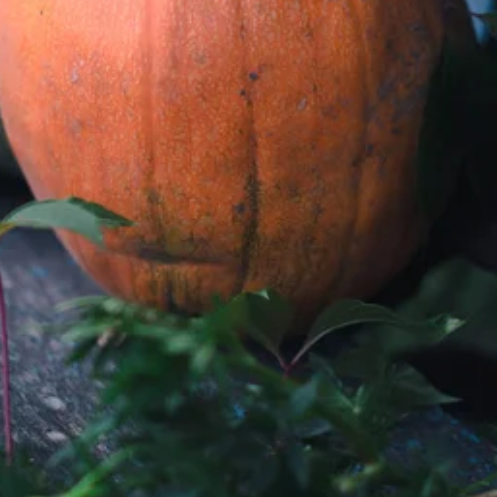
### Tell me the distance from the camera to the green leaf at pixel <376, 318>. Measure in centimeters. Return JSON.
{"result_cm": 79.1}

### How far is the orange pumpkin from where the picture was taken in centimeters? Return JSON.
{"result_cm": 86.6}

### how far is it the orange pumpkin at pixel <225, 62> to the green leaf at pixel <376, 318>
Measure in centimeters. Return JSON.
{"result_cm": 14.4}

